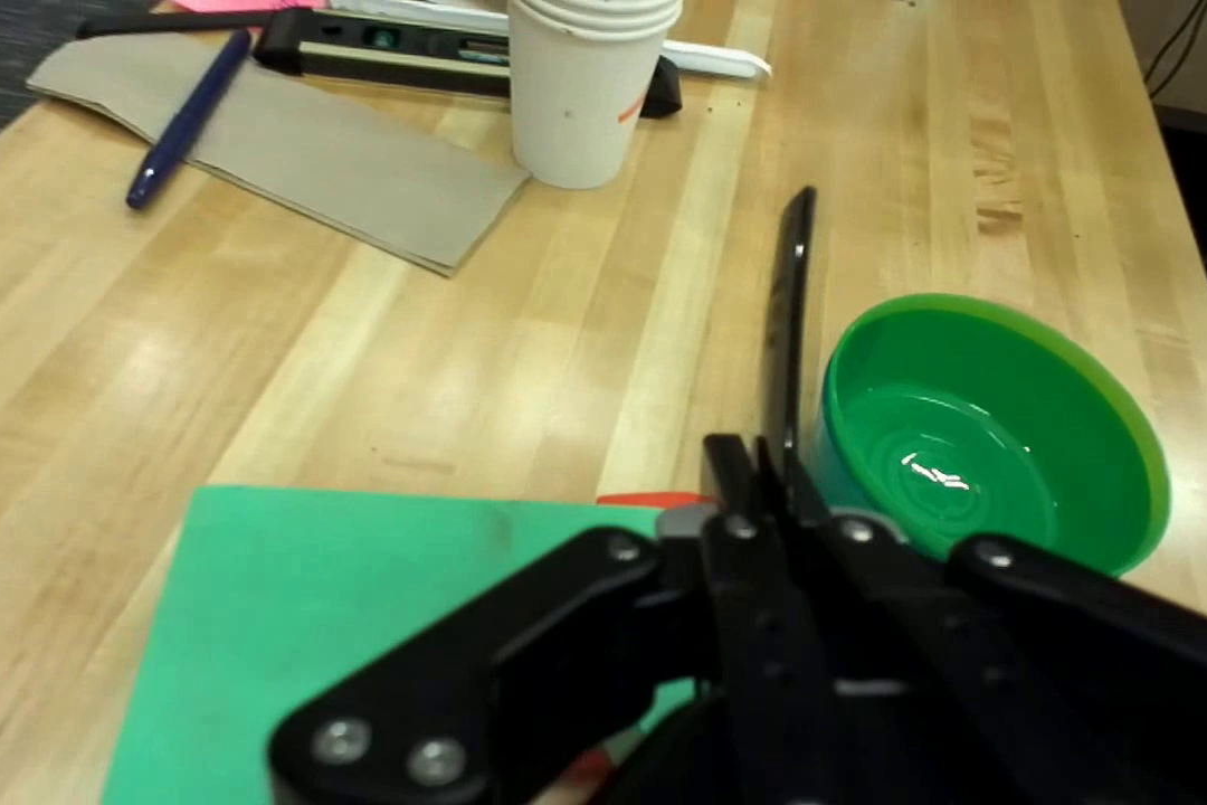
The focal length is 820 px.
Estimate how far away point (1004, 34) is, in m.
0.59
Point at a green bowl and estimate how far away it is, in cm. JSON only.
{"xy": [962, 446], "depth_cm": 33.8}
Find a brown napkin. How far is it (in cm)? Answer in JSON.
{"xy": [335, 167], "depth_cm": 40.4}
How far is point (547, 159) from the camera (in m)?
0.41
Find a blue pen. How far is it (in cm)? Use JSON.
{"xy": [190, 120], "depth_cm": 39.9}
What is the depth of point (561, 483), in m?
0.32
